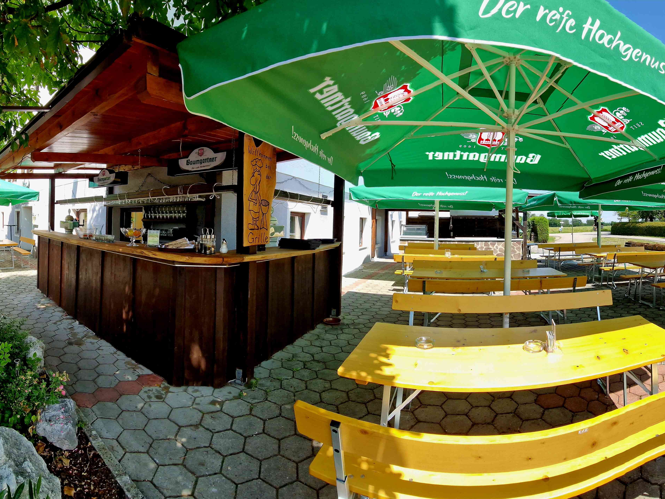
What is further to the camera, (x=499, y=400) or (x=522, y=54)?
(x=499, y=400)

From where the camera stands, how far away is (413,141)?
426cm

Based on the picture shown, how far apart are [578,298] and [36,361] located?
14.5 ft

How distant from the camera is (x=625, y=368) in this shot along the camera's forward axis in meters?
2.33

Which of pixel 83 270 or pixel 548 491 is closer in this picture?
pixel 548 491

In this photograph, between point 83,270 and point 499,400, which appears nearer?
point 499,400

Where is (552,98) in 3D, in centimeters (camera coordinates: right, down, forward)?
(195, -137, 382)

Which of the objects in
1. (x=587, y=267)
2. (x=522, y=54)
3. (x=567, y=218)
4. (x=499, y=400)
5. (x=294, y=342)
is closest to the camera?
(x=522, y=54)

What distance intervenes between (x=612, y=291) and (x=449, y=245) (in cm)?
385

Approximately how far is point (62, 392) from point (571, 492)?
9.83ft

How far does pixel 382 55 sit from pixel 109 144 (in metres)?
4.80

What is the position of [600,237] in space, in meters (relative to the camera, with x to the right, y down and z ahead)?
(8.09, -0.37, 13.21)

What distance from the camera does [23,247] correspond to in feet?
46.9

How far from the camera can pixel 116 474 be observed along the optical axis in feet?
7.19

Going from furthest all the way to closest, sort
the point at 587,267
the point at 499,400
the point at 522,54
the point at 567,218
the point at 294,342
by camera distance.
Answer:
the point at 567,218, the point at 587,267, the point at 294,342, the point at 499,400, the point at 522,54

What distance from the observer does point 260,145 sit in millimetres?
3798

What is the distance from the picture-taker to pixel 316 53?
1335 millimetres

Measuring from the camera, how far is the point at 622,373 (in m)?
3.45

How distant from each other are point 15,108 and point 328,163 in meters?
2.82

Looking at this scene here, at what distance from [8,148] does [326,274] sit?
16.1 ft

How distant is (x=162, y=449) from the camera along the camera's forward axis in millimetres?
2513

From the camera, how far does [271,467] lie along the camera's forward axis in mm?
2416

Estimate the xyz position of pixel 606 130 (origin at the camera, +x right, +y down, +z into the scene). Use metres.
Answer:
(2.29, -1.01, 3.65)
